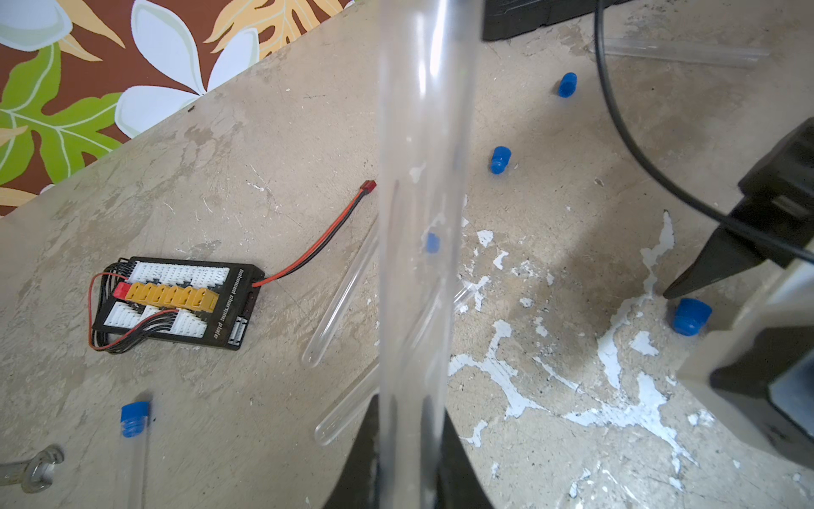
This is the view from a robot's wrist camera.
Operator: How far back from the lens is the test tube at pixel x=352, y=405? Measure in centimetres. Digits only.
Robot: 20.7
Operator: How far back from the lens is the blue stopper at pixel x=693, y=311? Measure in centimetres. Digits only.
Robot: 18.5
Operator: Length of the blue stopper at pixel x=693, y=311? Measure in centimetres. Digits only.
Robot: 2.3
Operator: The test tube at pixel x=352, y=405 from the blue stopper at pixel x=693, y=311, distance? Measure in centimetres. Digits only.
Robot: 23.7
